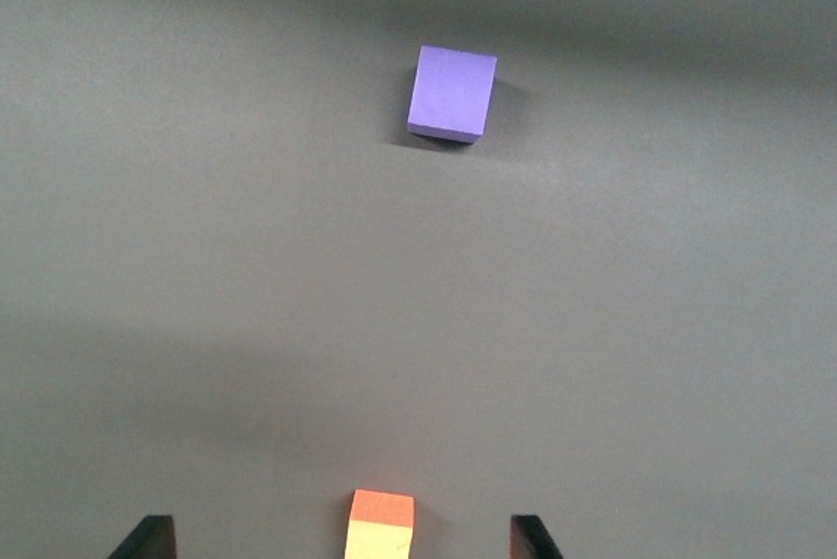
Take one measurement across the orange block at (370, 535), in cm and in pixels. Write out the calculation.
Real size ≈ 6.1 cm
Edge pixels: (347, 532), (411, 542)
Size in the image = sqrt((411 - 347)^2 + (542 - 532)^2) = 65 px
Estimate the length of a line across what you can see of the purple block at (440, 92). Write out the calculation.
Real size ≈ 6.4 cm
Edge pixels: (413, 88), (490, 102)
Size in the image = sqrt((490 - 413)^2 + (102 - 88)^2) = 78 px
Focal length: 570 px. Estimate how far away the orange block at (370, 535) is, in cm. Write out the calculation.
Depth = focal length * real size / size in the image = 570 * 6.1 / 65 = 53.5 cm
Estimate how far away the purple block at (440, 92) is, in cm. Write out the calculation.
Depth = focal length * real size / size in the image = 570 * 6.4 / 78 = 46.8 cm
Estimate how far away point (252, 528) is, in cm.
60.6
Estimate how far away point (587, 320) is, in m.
0.54
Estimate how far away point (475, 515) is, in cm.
58.5
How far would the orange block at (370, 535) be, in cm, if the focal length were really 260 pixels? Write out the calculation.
Depth = focal length * real size / size in the image = 260 * 6.1 / 65 = 24.4 cm
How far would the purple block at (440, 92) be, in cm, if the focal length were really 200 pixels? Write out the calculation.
Depth = focal length * real size / size in the image = 200 * 6.4 / 78 = 16.4 cm
